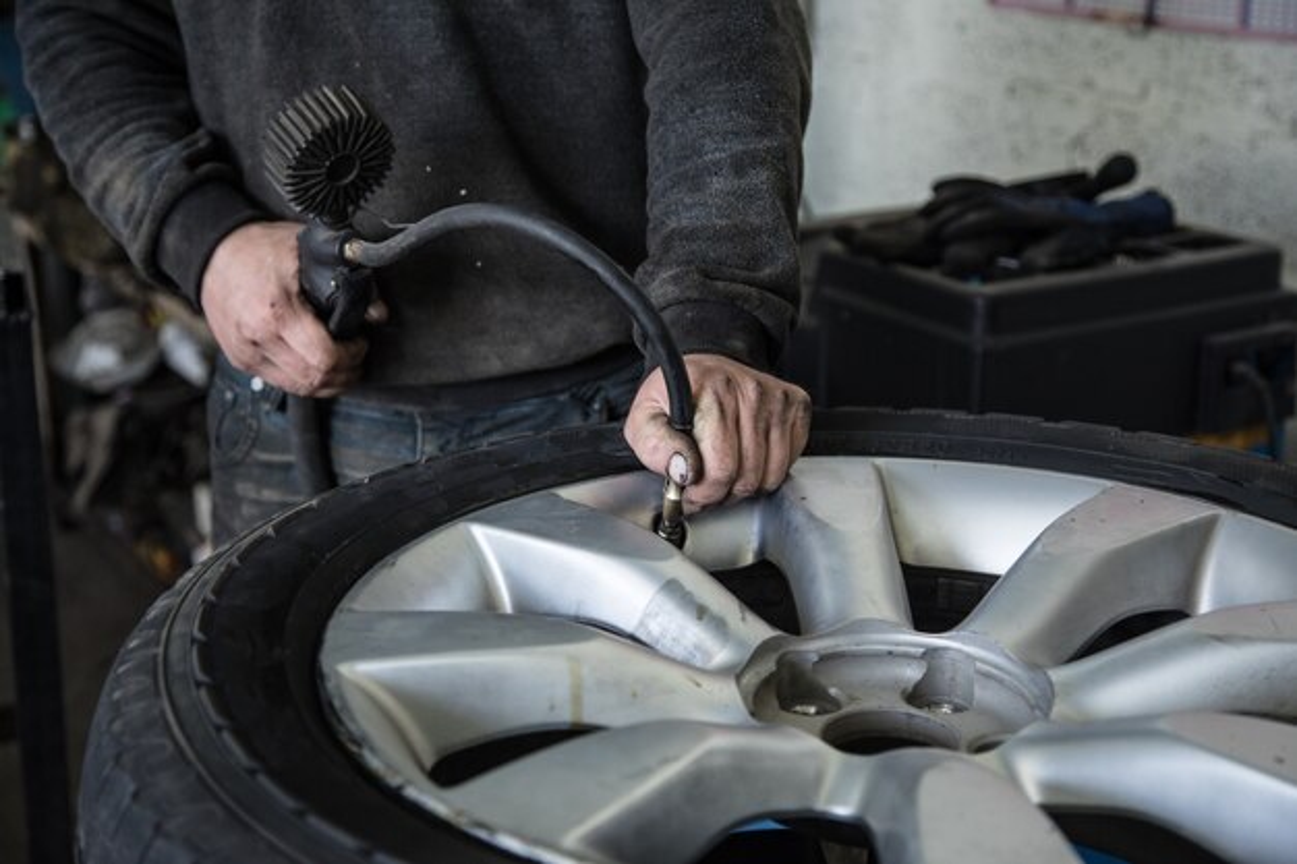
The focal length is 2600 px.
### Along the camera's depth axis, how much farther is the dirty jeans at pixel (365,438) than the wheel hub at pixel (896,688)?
Depth difference is 1.6 ft.

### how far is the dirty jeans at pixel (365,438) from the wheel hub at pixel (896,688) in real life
They're about 1.9 ft apart.

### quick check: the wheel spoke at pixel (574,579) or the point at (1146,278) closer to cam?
That's the wheel spoke at pixel (574,579).

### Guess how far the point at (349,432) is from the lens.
Looks like 5.9 ft.

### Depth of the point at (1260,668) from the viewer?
Around 4.1 ft.

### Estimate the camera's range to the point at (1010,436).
It's roughly 4.9 ft from the lens.

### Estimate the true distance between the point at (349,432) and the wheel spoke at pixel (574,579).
I get 1.6 ft.

